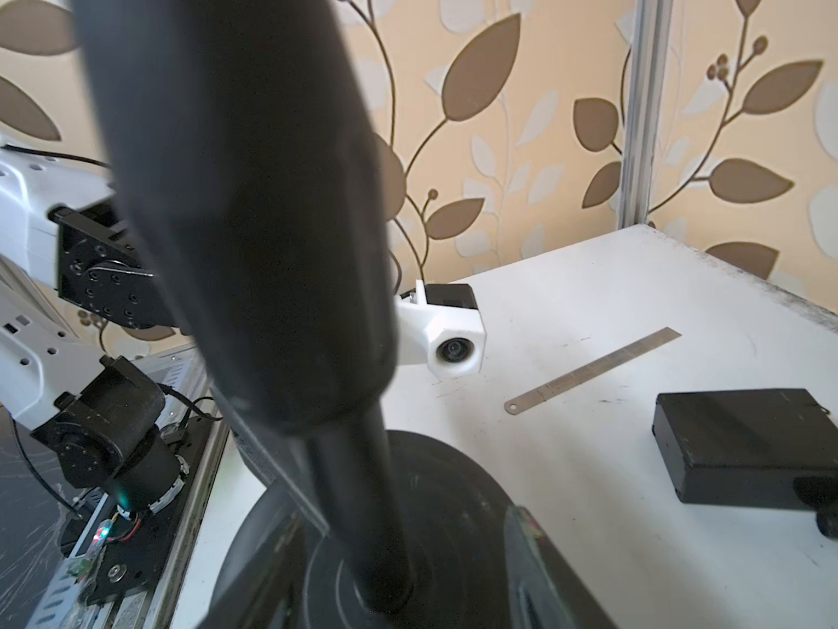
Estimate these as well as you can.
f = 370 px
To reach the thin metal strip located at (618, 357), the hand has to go right.
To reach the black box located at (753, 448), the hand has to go right.
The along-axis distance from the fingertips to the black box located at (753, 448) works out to 13.6 cm.
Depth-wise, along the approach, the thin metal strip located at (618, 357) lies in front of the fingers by 29.3 cm.
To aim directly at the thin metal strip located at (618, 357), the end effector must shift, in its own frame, down.
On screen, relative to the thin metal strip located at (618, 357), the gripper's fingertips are lower.
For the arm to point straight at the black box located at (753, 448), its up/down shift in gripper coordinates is 10.4 cm down.
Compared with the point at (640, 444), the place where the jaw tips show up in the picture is lower.
